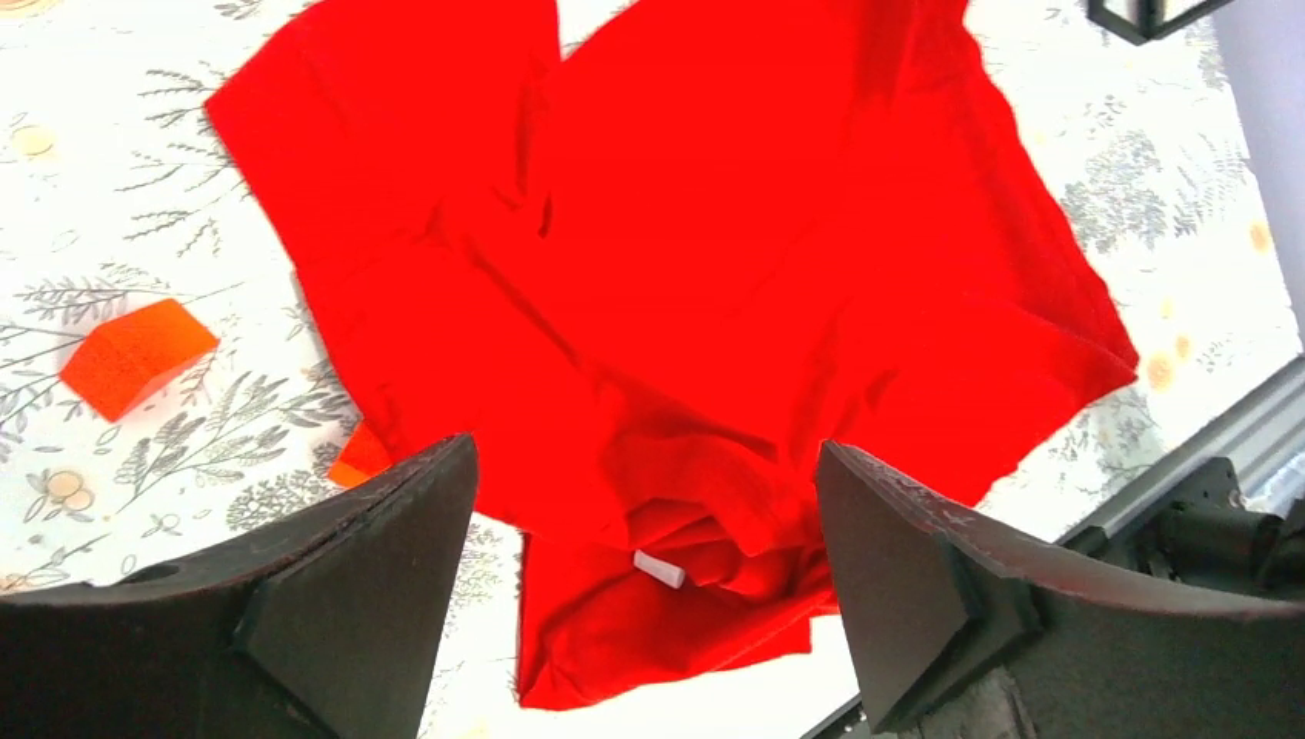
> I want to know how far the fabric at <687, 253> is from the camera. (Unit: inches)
14.0
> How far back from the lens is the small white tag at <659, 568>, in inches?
12.7
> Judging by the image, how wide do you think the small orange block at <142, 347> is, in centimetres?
2.9
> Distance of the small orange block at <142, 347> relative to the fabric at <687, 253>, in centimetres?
24.3
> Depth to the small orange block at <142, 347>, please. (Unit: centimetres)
24.4
